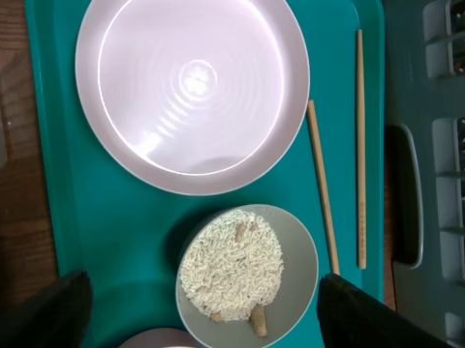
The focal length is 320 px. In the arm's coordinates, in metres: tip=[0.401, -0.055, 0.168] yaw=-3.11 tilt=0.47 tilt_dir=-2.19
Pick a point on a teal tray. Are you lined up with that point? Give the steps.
Teal tray: pixel (122, 221)
Spot straight below the gripper: (143, 198)
Error right in the image ~ -0.018 m
Error up in the image ~ -0.019 m
Image right, in the arm's axes = (cos(yaw), sin(yaw)) = (cos(-3.11), sin(-3.11)) = (-1.000, -0.032)
Image up, in the arm's axes = (-sin(yaw), cos(yaw)) = (0.032, -1.000)
Move = error right * image right + error up * image up = -0.018 * (-1.000, -0.032) + (-0.019) * (0.032, -1.000) = (0.017, 0.020) m
Target = tip + move = (0.401, -0.055) + (0.017, 0.020) = (0.418, -0.035) m
Distance to move = sqrt(0.017**2 + 0.020**2) = 0.026 m
Lined up (within 0.02 m)? 0.026 >= 0.02, so no
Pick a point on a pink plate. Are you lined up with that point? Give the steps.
Pink plate: pixel (193, 64)
Spot straight below the gripper: (143, 198)
Error right in the image ~ 0.038 m
Error up in the image ~ 0.109 m
Image right, in the arm's axes = (cos(yaw), sin(yaw)) = (cos(-3.11), sin(-3.11)) = (-1.000, -0.032)
Image up, in the arm's axes = (-sin(yaw), cos(yaw)) = (0.032, -1.000)
Move = error right * image right + error up * image up = 0.038 * (-1.000, -0.032) + 0.109 * (0.032, -1.000) = (-0.035, -0.110) m
Target = tip + move = (0.401, -0.055) + (-0.035, -0.110) = (0.366, -0.165) m
Distance to move = sqrt((-0.035)**2 + (-0.110)**2) = 0.115 m
Lined up (within 0.02 m)? 0.115 >= 0.02, so no
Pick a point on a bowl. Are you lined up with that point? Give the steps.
Bowl: pixel (230, 333)
Spot straight below the gripper: (143, 198)
Error right in the image ~ 0.065 m
Error up in the image ~ -0.112 m
Image right, in the arm's axes = (cos(yaw), sin(yaw)) = (cos(-3.11), sin(-3.11)) = (-1.000, -0.032)
Image up, in the arm's axes = (-sin(yaw), cos(yaw)) = (0.032, -1.000)
Move = error right * image right + error up * image up = 0.065 * (-1.000, -0.032) + (-0.112) * (0.032, -1.000) = (-0.069, 0.110) m
Target = tip + move = (0.401, -0.055) + (-0.069, 0.110) = (0.332, 0.055) m
Distance to move = sqrt((-0.069)**2 + 0.110**2) = 0.130 m
Lined up (within 0.02 m)? 0.130 >= 0.02, so no
